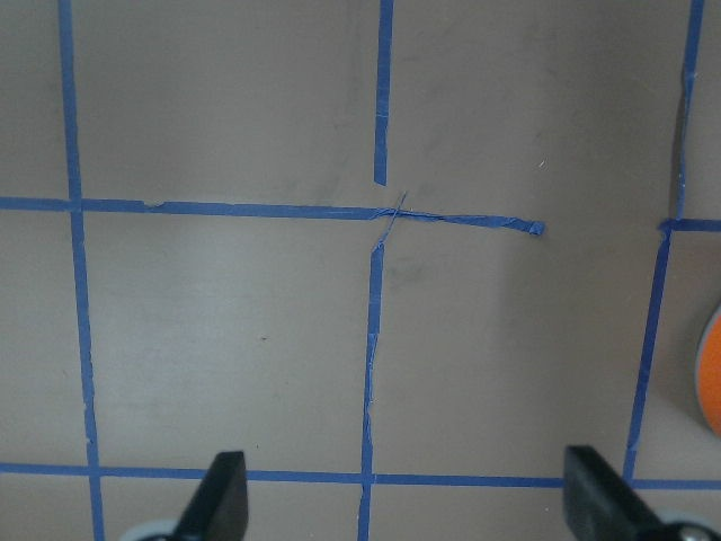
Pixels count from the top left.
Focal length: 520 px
If I'm looking through this camera, how far away is the point at (223, 225)? Measure in cm. A rough figure will do.
Around 42 centimeters

If I'm looking through this camera, how far away is the point at (1, 436)? Measure in cm. A rough figure will do.
Around 46 centimeters

If I'm looking through this camera, how far away is the point at (283, 117)? Measure in cm. A rough figure will do.
Around 41 centimeters

If I'm looking through this camera, how far away is the point at (70, 484)? Measure in cm. A rough figure will do.
Around 47 centimeters

